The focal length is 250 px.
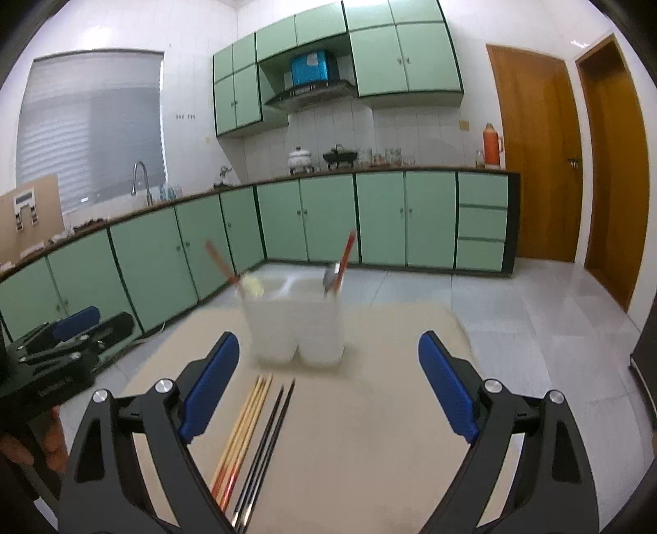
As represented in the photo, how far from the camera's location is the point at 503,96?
4.501ft

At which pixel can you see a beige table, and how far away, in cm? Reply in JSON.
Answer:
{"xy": [370, 431], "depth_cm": 24.0}

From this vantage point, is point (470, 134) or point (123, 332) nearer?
point (123, 332)

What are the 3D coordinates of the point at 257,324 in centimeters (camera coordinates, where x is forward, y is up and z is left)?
(34.8, -8.0, 10.5)

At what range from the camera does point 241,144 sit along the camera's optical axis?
2.52 m

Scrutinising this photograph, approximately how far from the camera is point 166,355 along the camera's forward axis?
0.38 meters

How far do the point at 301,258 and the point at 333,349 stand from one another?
6.149 ft

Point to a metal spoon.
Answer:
(331, 279)

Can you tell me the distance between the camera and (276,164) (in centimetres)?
251.6

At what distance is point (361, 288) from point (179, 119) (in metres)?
2.22

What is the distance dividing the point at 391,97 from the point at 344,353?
1.90 metres

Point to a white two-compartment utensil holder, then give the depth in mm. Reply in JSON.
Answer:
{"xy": [298, 321], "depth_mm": 335}

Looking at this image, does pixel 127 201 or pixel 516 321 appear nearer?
pixel 516 321

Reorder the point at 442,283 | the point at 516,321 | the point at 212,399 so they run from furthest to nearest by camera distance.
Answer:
the point at 442,283 → the point at 516,321 → the point at 212,399

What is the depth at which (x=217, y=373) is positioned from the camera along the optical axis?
0.285ft

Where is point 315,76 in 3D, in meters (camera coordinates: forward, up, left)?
(1.708, 1.663, 0.129)

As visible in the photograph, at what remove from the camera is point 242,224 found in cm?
202.9

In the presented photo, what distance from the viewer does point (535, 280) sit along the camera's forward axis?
143.7cm

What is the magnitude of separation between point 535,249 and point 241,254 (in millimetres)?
2666

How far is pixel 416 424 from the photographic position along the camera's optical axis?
0.24 metres

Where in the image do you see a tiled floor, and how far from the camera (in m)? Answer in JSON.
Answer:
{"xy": [513, 312], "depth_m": 1.160}
